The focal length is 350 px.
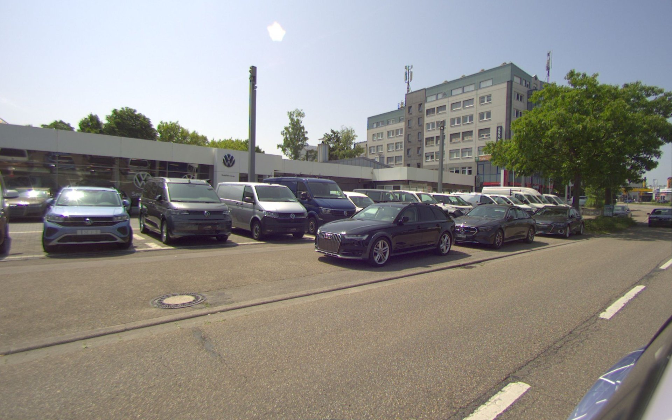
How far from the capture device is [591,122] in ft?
58.9

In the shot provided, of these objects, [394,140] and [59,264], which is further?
[394,140]

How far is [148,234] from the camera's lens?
12.1 metres

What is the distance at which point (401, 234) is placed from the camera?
8560mm

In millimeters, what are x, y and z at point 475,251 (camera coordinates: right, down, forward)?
(4543, 1378, 10998)

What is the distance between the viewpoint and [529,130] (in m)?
19.4

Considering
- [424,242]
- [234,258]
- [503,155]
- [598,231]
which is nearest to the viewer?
[234,258]

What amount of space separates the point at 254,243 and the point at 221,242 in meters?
1.02

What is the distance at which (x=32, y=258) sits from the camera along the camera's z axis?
24.7 feet

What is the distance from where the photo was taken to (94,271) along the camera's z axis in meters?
6.68

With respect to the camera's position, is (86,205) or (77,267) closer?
(77,267)

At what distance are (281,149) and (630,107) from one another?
2354 inches

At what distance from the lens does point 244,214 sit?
491 inches

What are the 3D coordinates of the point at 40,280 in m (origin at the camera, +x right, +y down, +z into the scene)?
(-4.97, 1.22, 5.93)

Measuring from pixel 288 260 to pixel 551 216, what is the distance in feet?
46.6

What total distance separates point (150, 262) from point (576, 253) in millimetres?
12239

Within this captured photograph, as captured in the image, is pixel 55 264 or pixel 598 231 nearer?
pixel 55 264

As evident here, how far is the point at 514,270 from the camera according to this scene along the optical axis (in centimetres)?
819

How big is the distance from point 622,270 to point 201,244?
10.9 meters

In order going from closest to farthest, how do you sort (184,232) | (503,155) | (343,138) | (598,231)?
(184,232) < (598,231) < (503,155) < (343,138)

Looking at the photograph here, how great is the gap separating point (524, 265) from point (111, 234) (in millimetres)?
10261

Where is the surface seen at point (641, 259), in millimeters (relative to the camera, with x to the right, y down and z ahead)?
(8773, 1466, 9843)

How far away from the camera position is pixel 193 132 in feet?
217
